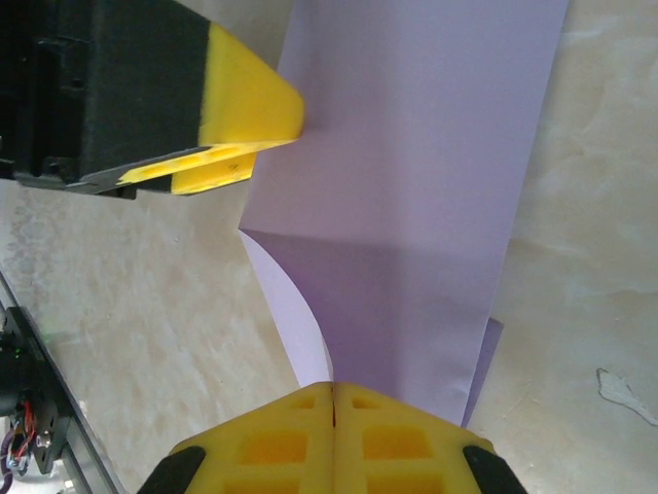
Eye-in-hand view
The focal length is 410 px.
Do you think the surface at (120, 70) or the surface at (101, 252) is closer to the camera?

surface at (120, 70)

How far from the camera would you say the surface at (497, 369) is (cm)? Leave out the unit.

12.8

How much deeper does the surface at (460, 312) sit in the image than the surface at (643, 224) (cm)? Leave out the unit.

2.8

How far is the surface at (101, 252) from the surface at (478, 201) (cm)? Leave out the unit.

30.1

